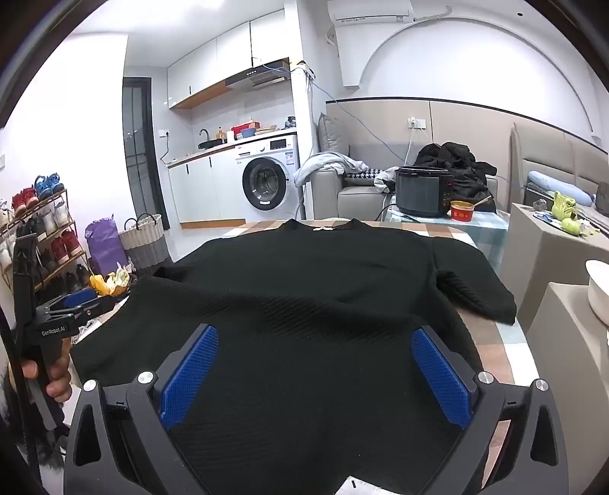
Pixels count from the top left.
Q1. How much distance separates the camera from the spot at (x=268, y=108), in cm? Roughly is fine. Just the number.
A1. 239

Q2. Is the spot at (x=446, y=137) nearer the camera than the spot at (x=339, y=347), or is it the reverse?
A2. spot at (x=339, y=347)

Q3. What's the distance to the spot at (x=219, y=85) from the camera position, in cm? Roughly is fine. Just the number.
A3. 212

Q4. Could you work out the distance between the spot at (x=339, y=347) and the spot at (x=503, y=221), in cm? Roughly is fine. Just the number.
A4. 120

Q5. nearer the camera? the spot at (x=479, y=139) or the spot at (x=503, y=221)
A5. spot at (x=503, y=221)

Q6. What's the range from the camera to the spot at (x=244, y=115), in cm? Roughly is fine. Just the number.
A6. 251

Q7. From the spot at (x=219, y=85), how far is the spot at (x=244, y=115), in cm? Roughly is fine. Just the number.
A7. 57

